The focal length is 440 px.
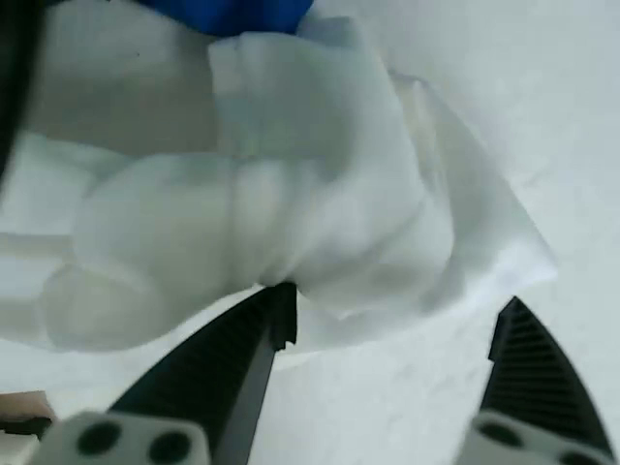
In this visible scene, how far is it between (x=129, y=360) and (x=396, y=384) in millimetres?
119

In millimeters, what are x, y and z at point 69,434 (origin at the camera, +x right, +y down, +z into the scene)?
(-41, 33, 71)

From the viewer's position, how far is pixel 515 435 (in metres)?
0.074

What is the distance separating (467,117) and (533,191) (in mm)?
43

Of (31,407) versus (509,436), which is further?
(31,407)

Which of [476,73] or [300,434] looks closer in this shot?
[476,73]

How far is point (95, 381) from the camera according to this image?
194 mm

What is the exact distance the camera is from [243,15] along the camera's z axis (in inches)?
6.18

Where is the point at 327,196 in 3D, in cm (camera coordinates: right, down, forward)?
(0.2, -1.1, 13.1)

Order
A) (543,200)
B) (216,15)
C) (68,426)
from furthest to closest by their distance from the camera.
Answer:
(543,200), (216,15), (68,426)

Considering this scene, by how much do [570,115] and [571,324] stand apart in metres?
0.092

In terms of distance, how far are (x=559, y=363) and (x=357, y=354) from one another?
0.113m

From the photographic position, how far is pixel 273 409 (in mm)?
203

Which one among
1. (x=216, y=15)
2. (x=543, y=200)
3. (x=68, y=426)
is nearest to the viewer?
(x=68, y=426)

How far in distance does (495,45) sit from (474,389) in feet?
0.494

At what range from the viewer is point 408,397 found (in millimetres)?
205

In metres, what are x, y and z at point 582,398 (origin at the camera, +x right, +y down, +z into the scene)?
(0.051, 0.032, 0.085)

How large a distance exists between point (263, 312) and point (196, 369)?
0.027m

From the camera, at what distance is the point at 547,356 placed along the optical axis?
9.6 cm

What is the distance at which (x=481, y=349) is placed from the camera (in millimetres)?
200

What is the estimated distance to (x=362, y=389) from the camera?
203 mm

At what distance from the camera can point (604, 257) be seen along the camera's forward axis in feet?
0.632

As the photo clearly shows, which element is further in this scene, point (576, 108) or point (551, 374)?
point (576, 108)
